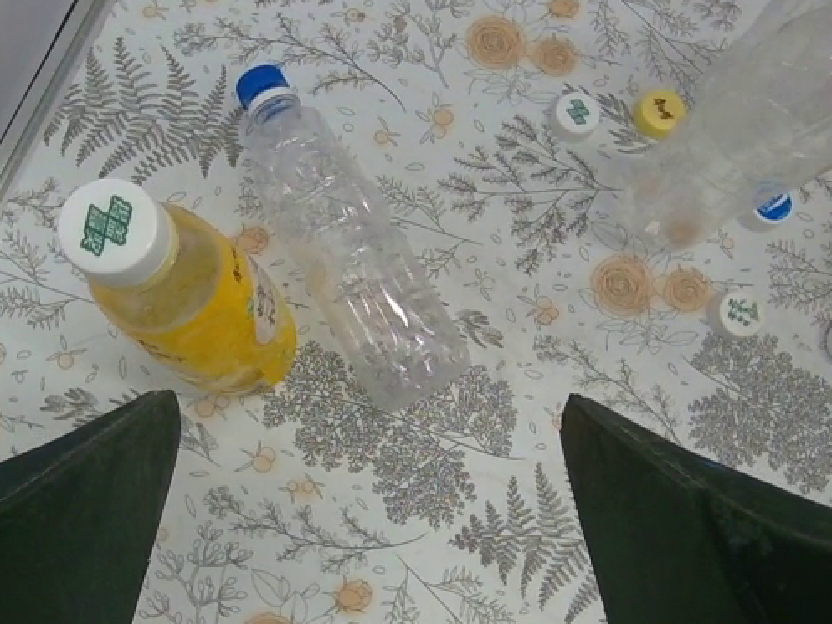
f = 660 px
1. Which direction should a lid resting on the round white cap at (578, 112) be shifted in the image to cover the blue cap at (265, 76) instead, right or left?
Left
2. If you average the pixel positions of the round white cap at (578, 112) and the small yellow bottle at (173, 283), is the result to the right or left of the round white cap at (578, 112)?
Left
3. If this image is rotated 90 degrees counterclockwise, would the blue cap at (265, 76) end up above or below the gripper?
Below
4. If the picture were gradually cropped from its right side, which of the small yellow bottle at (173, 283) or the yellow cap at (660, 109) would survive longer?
The small yellow bottle
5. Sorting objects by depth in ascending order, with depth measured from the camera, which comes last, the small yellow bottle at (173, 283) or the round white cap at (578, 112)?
The round white cap
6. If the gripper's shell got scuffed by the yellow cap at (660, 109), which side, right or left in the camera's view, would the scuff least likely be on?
Left
